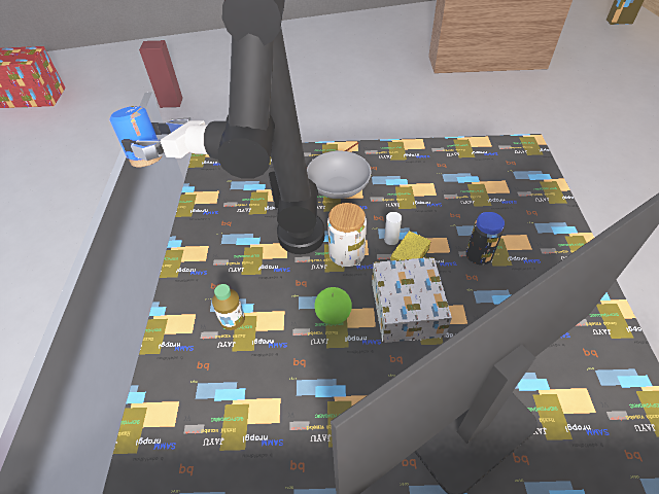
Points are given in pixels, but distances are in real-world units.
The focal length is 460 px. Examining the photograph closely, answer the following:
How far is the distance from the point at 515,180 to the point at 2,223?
7.736ft

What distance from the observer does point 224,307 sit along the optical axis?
0.924 m

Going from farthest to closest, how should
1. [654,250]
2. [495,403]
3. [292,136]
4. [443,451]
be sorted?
[654,250]
[292,136]
[443,451]
[495,403]

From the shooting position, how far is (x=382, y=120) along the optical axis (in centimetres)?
273.8

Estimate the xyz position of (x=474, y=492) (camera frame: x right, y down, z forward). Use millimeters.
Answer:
(242, 411, 775)

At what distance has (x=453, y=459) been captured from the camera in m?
0.799

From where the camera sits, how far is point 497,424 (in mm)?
835

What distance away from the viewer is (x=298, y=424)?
0.855 meters

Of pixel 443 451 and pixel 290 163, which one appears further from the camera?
pixel 290 163

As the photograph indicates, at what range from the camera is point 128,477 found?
0.805m

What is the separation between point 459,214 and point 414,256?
0.214 meters

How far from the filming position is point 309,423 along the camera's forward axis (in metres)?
0.855

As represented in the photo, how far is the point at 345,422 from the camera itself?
1.317 feet

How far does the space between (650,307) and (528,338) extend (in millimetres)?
1606

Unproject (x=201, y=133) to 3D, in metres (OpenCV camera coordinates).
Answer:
(-0.228, -0.203, 0.824)

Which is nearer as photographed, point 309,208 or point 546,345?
point 546,345

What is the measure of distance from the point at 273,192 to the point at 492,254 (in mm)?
578
